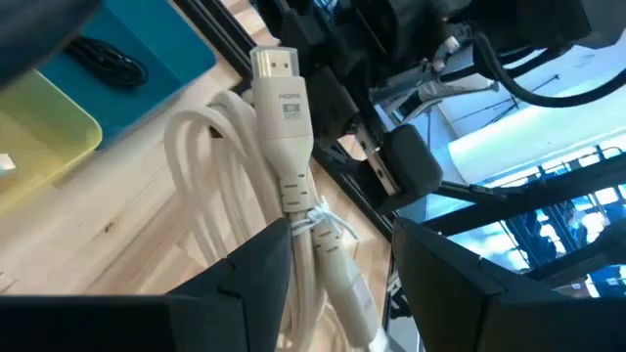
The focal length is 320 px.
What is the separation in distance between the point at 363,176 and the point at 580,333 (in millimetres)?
177

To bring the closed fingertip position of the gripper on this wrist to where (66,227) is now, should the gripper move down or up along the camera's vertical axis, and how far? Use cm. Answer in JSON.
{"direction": "down", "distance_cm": 2.2}

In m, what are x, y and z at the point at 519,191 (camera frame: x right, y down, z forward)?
(0.341, 0.019, 0.524)

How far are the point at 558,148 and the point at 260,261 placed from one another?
15.958 feet

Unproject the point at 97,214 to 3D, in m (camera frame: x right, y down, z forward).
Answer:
(-0.204, 0.033, 0.294)

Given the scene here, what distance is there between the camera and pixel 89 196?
11.62 inches

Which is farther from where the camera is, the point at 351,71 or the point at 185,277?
the point at 185,277

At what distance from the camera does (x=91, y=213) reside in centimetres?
29.1

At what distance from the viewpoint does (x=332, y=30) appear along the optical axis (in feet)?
0.606

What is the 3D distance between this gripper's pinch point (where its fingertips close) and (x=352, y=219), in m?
0.500

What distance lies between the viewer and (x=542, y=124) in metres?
3.886

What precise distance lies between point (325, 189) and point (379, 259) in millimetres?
180

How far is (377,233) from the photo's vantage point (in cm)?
65.2

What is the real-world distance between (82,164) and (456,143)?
480.2 cm

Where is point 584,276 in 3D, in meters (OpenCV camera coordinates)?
(0.515, 0.185, 0.600)

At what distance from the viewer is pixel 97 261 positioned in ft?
0.917

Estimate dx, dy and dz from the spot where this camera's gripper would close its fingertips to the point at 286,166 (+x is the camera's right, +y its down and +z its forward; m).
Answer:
(-0.021, -0.024, 0.012)

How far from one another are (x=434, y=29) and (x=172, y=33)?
345 mm

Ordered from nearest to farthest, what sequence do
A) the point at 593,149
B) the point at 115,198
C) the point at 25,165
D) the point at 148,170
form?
1. the point at 25,165
2. the point at 115,198
3. the point at 148,170
4. the point at 593,149

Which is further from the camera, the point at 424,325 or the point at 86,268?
the point at 86,268

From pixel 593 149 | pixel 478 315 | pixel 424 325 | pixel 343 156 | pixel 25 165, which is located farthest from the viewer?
pixel 593 149

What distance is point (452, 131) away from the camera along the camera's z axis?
4.616 meters

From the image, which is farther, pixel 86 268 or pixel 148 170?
pixel 148 170

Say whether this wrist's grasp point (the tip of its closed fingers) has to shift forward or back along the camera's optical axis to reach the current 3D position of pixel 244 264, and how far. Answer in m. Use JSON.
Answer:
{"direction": "back", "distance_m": 0.039}

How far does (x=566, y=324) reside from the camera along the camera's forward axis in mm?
42

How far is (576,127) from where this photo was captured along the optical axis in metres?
3.725

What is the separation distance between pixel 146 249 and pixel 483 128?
4.815 metres
